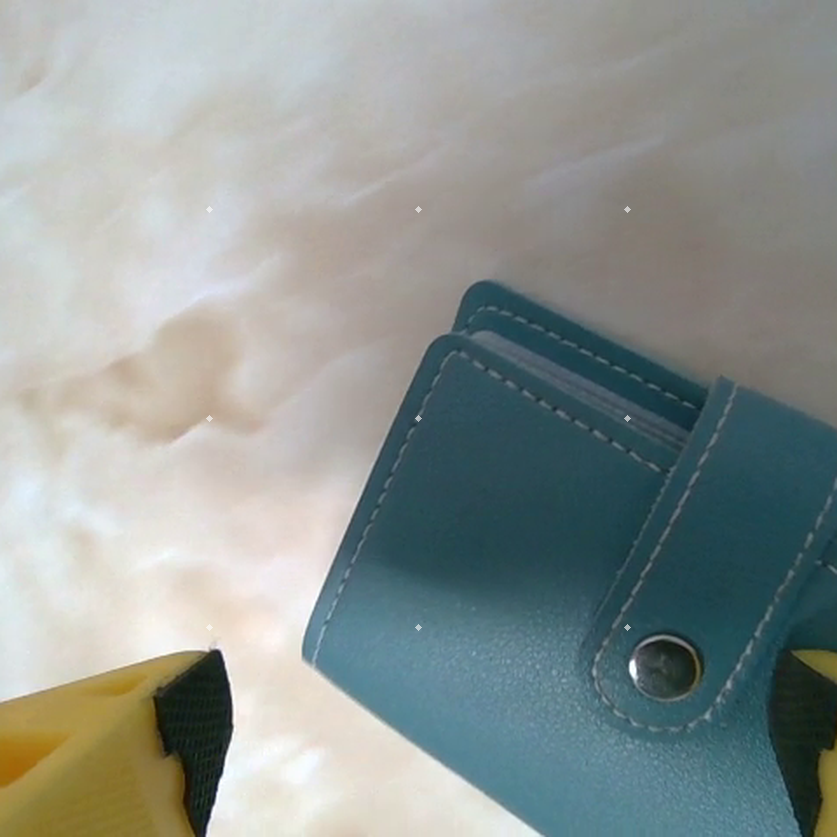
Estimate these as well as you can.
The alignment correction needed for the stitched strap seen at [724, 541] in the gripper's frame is 3 cm to the right and 2 cm up.
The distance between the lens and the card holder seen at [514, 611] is 10 cm.
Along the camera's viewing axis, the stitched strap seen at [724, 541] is 9 cm out.
